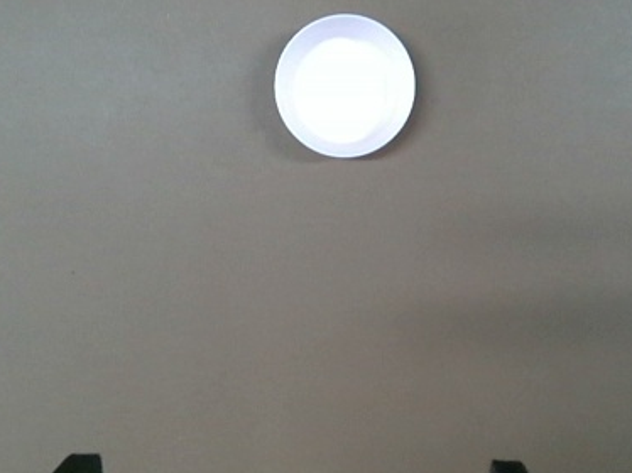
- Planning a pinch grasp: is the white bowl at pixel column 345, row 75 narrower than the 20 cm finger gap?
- Yes.
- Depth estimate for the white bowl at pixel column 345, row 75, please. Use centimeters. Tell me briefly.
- 59.5 cm from the camera.
